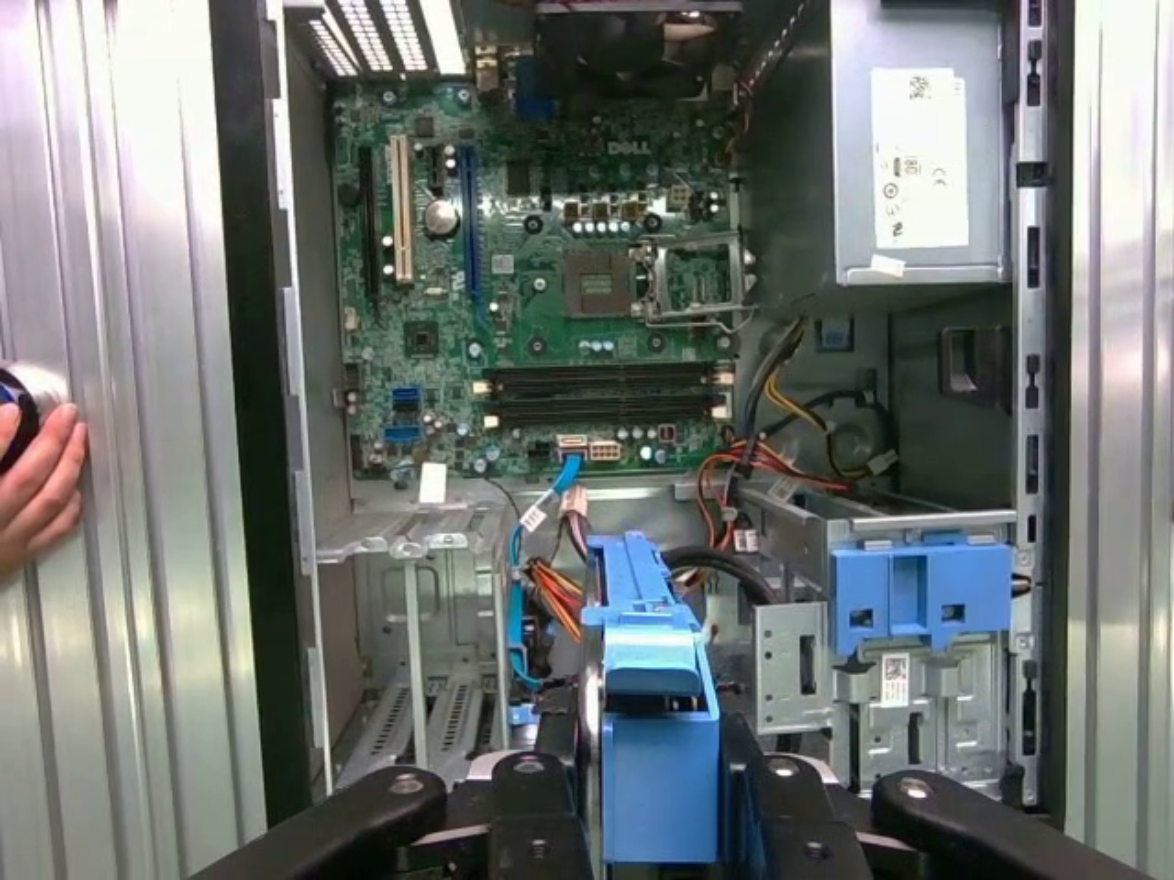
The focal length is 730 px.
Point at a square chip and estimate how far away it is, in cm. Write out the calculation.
Location: (597, 288)
Edge pixels: (598, 250), (598, 316)
Size in the image = 316 - 250 = 66 px
Actual size ≈ 4.1 cm
Distance = focal length · actual size / size in the image = 730 · 4.1 / 66 = 45.3 cm
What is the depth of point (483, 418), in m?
0.448
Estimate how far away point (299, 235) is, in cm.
38.2
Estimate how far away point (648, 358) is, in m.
0.457
